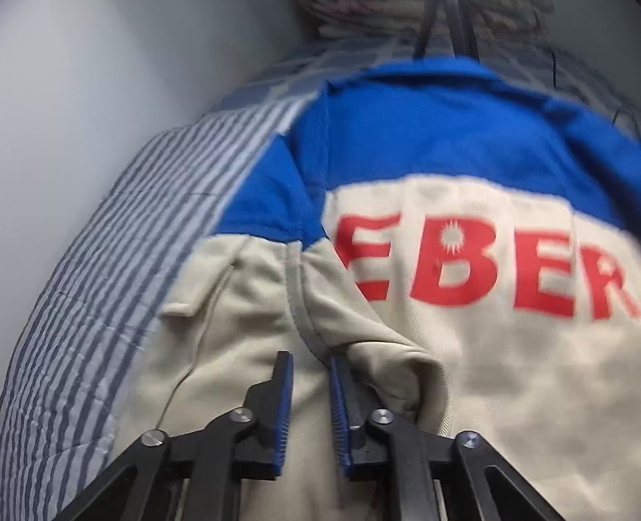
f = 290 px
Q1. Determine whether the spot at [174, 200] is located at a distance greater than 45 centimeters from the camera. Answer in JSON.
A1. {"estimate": false}

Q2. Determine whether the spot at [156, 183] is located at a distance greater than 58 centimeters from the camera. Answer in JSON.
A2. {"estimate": false}

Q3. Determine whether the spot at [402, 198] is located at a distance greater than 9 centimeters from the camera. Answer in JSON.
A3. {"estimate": true}

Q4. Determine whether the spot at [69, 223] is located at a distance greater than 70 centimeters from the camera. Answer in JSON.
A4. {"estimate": false}

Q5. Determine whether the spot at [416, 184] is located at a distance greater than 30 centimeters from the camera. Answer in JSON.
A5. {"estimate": false}

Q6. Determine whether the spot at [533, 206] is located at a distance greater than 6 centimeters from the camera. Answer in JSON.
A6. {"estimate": true}

